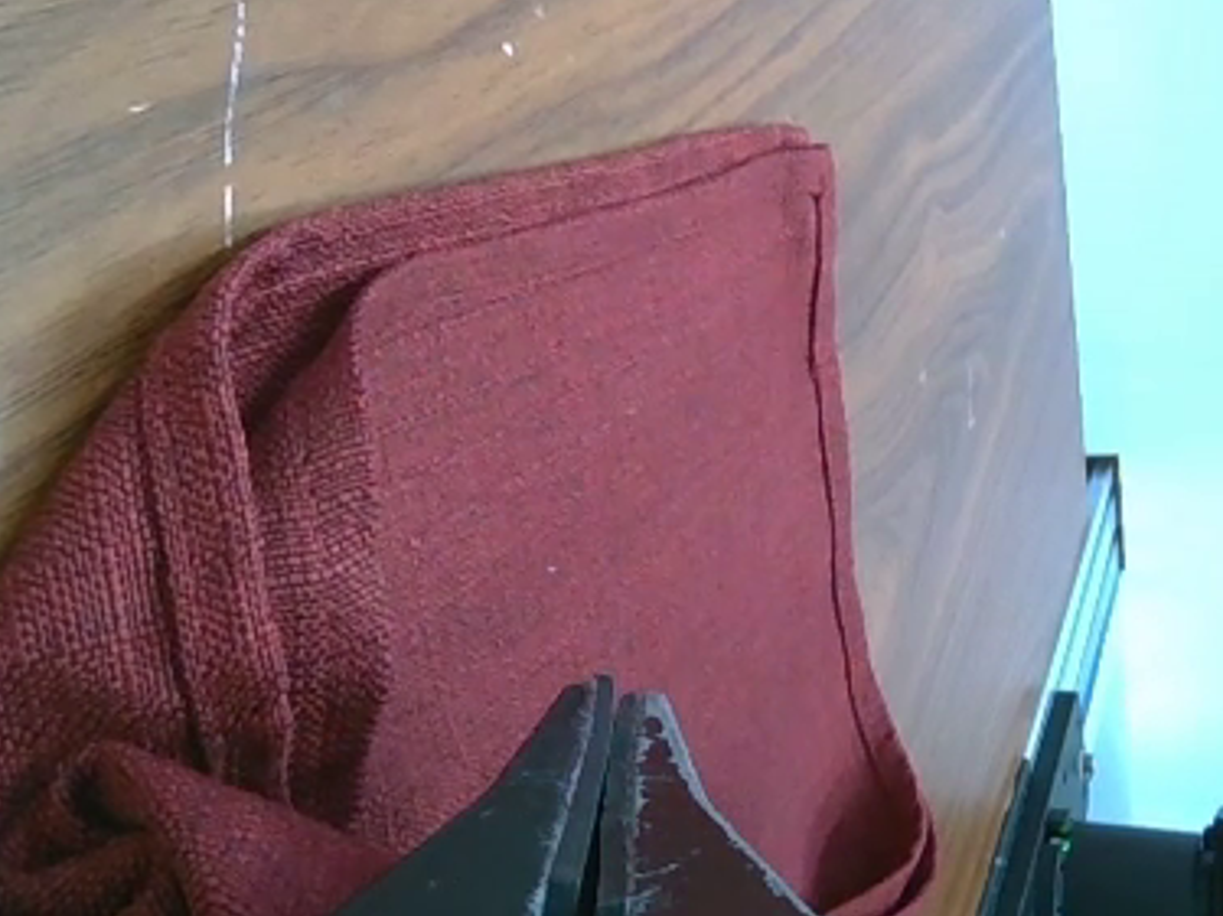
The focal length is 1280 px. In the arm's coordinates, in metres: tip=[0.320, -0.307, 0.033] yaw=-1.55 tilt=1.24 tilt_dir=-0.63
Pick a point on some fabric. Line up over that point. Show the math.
Fabric: at (477, 448)
Going straight down, the gripper lands at: (414, 701)
Gap right in the picture ≈ 0.014 m
Gap up in the picture ≈ 0.033 m
Picture right, in the arm's axes = (cos(yaw), sin(yaw)) = (cos(-1.55), sin(-1.55)) = (0.021, -1.000)
Picture up, in the arm's axes = (-sin(yaw), cos(yaw)) = (1.000, 0.021)
Move = gap right · picture right + gap up · picture up = 0.014 · (0.021, -1.000) + 0.033 · (1.000, 0.021) = (0.033, -0.013) m
Target = tip + move = (0.320, -0.307) + (0.033, -0.013) = (0.353, -0.320) m
Length of the move = √(0.033² + (-0.013)²) = 0.035 m
Lined up already (within 0.02 m)? 0.035 ≥ 0.02, so no
